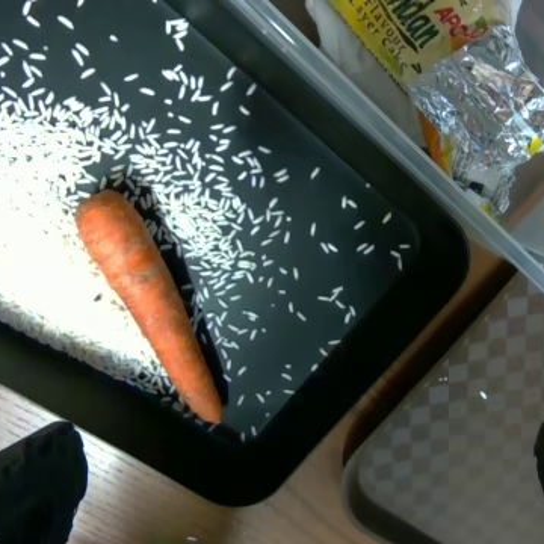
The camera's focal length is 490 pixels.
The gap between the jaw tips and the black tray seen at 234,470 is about 208 mm.
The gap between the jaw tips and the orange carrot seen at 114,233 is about 158 mm.
